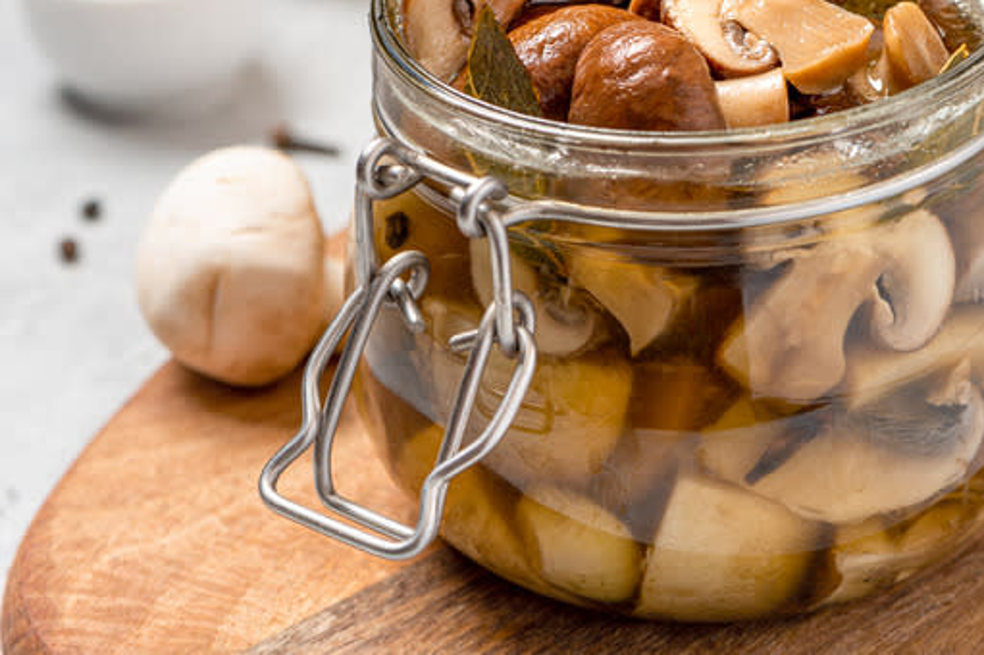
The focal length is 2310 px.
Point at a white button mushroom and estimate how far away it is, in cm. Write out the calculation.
Pixel: (233, 266)
Edges: (235, 147), (235, 384)
Apparent span = 384 − 147 = 237 px
Physical span ≈ 4.1 cm
Depth = focal length × physical span ÷ apparent span = 2310 × 4.1 ÷ 237 = 40.0 cm
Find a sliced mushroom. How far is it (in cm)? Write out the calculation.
Pixel: (855, 463)
Edges: (709, 471), (979, 447)
Apparent span = √((979 − 709)² + (471 − 447)²) = 271 px
Physical span ≈ 3.8 cm
Depth = focal length × physical span ÷ apparent span = 2310 × 3.8 ÷ 271 = 32.4 cm
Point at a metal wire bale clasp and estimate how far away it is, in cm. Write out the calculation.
Pixel: (357, 328)
Edges: (357, 544), (453, 170)
Apparent span = √((453 − 357)² + (544 − 170)²) = 386 px
Physical span ≈ 5.3 cm
Depth = focal length × physical span ÷ apparent span = 2310 × 5.3 ÷ 386 = 31.7 cm
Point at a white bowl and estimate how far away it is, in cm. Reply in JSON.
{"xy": [151, 10], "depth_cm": 51.9}
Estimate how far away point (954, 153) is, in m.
0.325
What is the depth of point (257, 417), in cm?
40.0
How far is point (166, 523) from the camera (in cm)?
37.3
